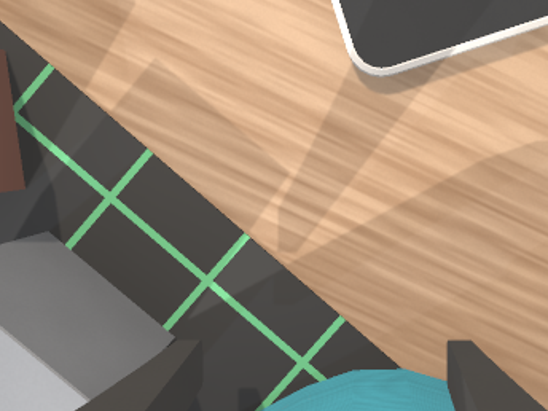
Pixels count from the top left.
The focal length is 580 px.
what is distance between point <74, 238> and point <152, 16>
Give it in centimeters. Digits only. 7
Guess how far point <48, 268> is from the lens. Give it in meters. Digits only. 0.18
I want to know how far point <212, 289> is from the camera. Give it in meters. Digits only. 0.19
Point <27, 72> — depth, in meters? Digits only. 0.19
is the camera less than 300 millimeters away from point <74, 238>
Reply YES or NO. YES
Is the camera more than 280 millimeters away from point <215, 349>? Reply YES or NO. NO
